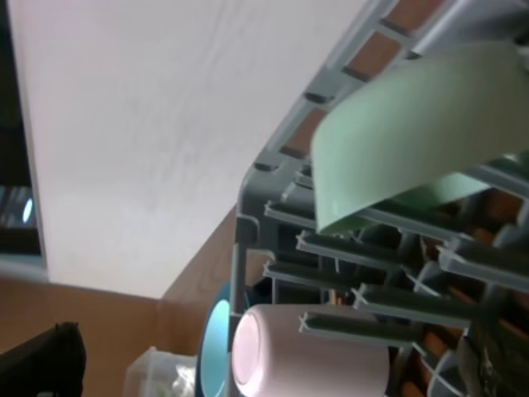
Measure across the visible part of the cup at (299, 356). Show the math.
Actual size ~ 10.2 cm
Endpoints: (232, 349), (389, 366)
Apparent size = sqrt((389 - 232)**2 + (366 - 349)**2) = 158 px
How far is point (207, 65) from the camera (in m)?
0.46
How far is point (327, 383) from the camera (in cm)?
22.6
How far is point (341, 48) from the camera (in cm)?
24.2
